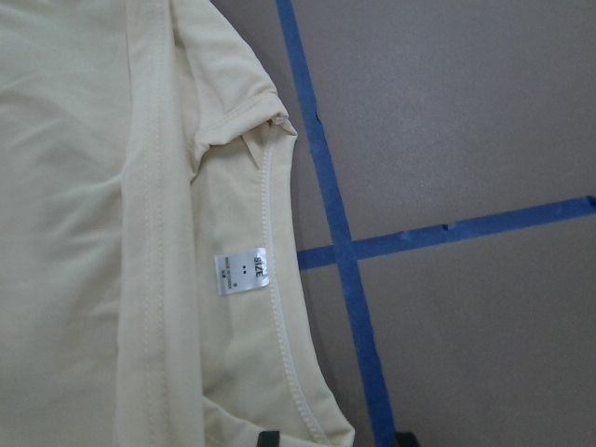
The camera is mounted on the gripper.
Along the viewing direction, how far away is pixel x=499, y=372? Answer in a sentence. It's about 18.5 centimeters away.
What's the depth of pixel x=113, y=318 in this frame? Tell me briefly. Depth: 21.1 centimeters.
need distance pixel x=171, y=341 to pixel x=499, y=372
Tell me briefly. roughly 14.4 centimeters
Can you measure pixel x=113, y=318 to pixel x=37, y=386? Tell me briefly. 4.3 centimeters or so.
